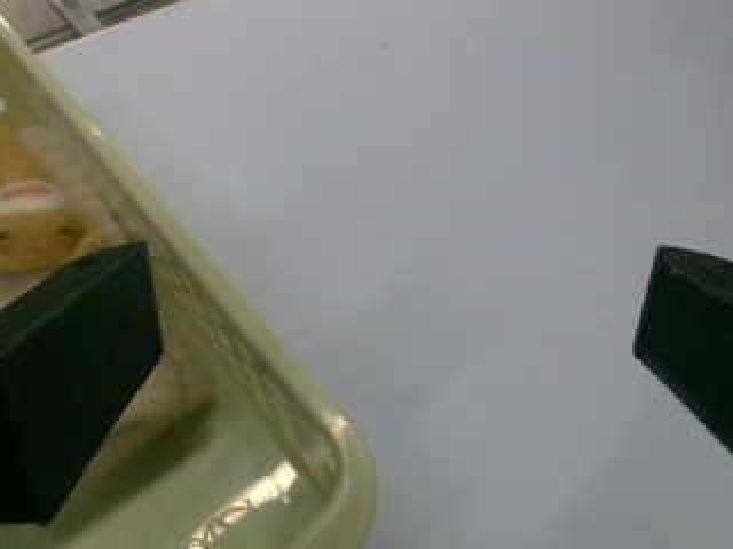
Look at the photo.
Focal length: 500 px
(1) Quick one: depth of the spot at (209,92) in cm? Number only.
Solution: 30.0
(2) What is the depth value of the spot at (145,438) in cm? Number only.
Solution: 17.4
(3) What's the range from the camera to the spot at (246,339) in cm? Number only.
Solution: 12.4
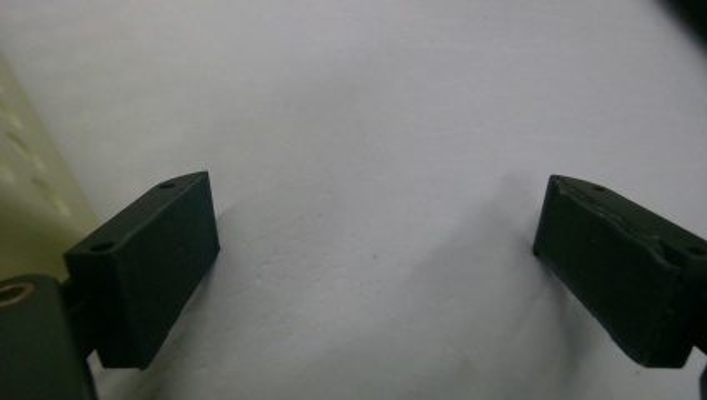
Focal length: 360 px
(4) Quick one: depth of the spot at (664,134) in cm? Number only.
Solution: 11.8
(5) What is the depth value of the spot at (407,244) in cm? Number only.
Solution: 10.0
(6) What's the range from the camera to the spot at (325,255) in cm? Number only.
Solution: 9.9
